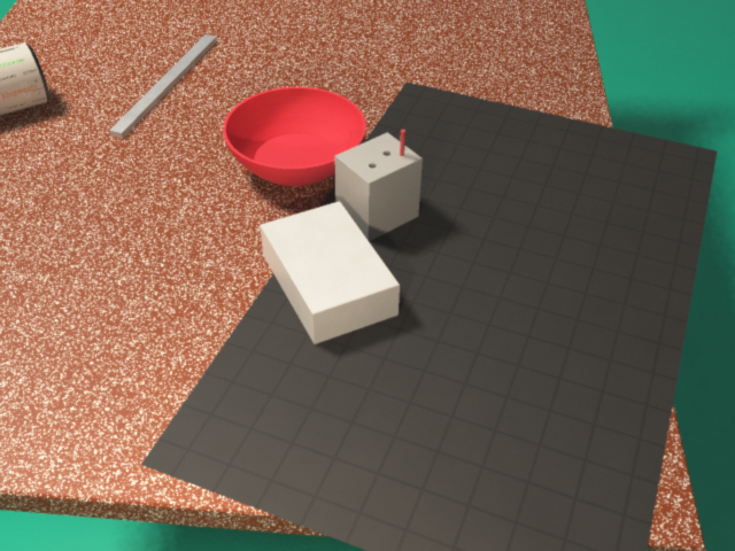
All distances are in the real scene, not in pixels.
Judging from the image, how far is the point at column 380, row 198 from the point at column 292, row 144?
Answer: 18.8 centimeters
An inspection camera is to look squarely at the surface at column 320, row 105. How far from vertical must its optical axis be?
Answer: 64 degrees
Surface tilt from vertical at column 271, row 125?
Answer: 41 degrees
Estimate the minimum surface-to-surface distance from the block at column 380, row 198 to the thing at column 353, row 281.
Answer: 1.4 centimeters
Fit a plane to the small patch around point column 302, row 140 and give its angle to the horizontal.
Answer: 0 degrees
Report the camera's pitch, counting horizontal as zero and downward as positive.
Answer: 44 degrees
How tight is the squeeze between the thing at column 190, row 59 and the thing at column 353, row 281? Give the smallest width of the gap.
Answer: 27.6 centimeters
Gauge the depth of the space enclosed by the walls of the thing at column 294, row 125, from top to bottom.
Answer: 4.5 centimeters
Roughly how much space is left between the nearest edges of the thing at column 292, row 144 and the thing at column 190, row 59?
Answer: 14.2 centimeters
